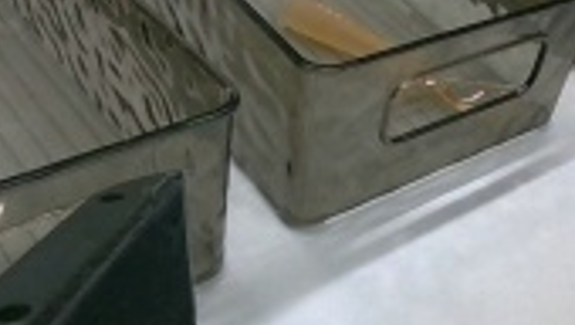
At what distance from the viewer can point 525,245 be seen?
0.28m

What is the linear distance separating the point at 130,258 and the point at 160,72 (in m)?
0.18

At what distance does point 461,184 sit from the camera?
0.31m

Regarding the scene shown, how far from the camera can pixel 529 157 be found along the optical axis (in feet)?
1.06

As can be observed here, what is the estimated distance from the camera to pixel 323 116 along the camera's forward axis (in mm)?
247

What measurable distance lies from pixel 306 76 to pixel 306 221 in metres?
0.07

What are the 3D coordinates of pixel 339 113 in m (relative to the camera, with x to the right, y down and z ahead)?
(0.019, -0.017, 0.249)

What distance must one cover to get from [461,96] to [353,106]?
119 millimetres

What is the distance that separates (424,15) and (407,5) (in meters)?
0.01

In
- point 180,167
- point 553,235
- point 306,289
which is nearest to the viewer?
point 180,167

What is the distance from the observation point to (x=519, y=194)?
0.30 m

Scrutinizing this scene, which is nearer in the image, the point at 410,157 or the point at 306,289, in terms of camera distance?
the point at 306,289

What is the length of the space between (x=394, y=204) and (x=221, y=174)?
9.2cm

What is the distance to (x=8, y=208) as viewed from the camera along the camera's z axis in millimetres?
188

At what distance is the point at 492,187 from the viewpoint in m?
0.31

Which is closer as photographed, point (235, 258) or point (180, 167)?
point (180, 167)

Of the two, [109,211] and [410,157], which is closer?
[109,211]

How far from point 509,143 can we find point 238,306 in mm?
150

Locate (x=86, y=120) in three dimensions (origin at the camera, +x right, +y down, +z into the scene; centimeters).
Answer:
(-8.0, -1.7, 31.7)

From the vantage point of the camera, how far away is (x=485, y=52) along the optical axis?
26.9cm

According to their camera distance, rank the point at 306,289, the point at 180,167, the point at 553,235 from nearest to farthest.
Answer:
the point at 180,167
the point at 306,289
the point at 553,235

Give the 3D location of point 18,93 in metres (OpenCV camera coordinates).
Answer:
(-0.109, -0.029, 0.327)

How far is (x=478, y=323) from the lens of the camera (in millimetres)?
254
